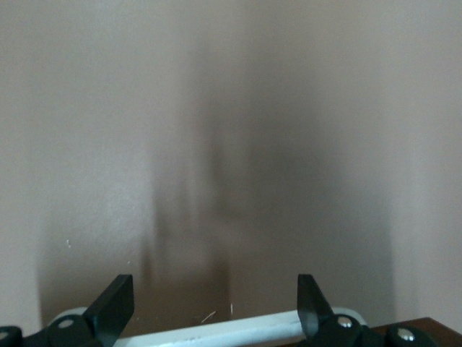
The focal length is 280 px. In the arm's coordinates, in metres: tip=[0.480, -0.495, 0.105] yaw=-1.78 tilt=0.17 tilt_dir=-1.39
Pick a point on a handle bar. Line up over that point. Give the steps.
Handle bar: at (216, 332)
Going straight down, the gripper lands at: (204, 237)
Offset right in the image ~ -0.003 m
Offset up in the image ~ -0.015 m
Image right, in the arm's axes = (cos(yaw), sin(yaw)) = (cos(-1.78), sin(-1.78)) = (-0.208, -0.978)
Image up, in the arm's axes = (-sin(yaw), cos(yaw)) = (0.978, -0.208)
Move = offset right * image right + offset up * image up = -0.003 * (-0.208, -0.978) + (-0.015) * (0.978, -0.208) = (-0.014, 0.006) m
New position = tip + move = (0.480, -0.495) + (-0.014, 0.006) = (0.466, -0.489) m
Length of the move = sqrt((-0.014)**2 + 0.006**2) = 0.015 m
Lined up already (within 0.02 m)? 0.015 < 0.02, so yes
